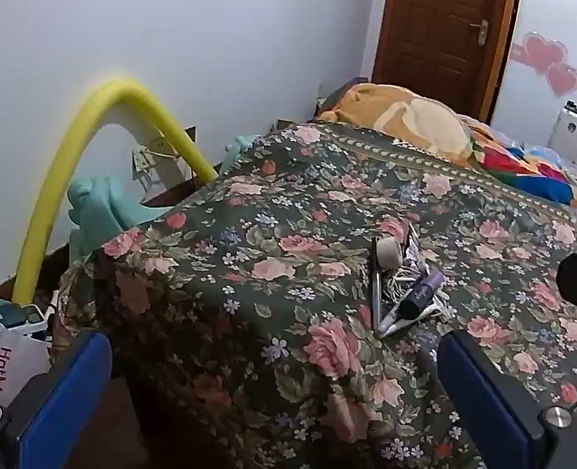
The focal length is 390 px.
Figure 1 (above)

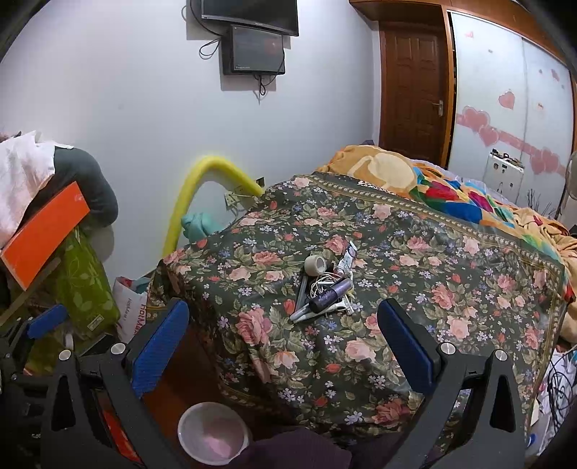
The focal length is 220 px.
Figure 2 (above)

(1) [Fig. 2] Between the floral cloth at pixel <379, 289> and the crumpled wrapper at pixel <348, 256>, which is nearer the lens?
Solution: the floral cloth
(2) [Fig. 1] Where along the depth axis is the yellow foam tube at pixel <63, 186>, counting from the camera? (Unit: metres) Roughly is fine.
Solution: 0.88 m
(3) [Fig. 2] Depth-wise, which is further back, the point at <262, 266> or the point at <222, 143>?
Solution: the point at <222, 143>
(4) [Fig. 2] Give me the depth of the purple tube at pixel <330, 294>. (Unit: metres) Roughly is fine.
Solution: 0.34 m
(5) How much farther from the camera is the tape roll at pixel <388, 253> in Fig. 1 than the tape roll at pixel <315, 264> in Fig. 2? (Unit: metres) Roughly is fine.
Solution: 0.07 m
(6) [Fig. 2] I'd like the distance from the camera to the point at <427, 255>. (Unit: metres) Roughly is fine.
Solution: 0.45 m
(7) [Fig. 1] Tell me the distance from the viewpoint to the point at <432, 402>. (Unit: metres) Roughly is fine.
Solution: 0.35 m
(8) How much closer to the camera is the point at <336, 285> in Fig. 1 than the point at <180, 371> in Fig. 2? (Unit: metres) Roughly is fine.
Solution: 0.27 m
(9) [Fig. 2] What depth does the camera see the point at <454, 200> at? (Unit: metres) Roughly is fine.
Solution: 0.56 m
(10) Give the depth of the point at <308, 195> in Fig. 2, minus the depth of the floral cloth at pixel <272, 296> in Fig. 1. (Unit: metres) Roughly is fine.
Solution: 0.28 m
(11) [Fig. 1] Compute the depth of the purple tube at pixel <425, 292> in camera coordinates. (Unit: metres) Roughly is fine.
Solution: 0.41 m
